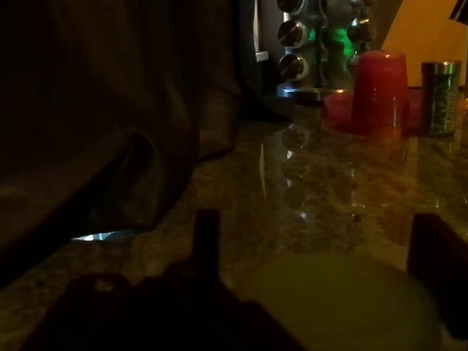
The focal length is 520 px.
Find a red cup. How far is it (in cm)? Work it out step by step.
Location: (379, 84)
Edge pixels: (354, 91), (408, 97)
Span in the image = sqrt((408 - 354)^2 + (97 - 91)^2) = 54 px
Real span: about 6.9 cm
Distance = focal length * real span / span in the image = 520 * 6.9 / 54 = 66.4 cm
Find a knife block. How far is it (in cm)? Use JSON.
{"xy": [426, 35], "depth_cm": 96.6}
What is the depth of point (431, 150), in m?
0.585
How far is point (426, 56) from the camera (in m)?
0.978
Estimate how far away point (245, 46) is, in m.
0.872
